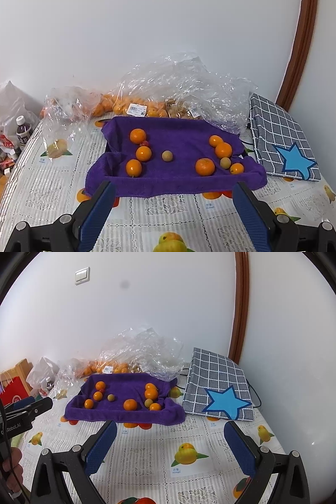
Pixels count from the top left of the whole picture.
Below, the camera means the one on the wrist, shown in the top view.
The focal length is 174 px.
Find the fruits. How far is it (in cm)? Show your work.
Position in the image: (205, 167)
Edges: (194, 167), (215, 167)
Size in the image = 215 − 194 = 21 px
Actual size ≈ 4.3 cm
Depth = focal length × actual size / size in the image = 174 × 4.3 / 21 = 35.6 cm
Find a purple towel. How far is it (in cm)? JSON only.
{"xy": [177, 180], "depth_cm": 31.0}
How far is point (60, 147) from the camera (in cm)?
36.1
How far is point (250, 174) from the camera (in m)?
0.34
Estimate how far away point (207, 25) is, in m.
0.50
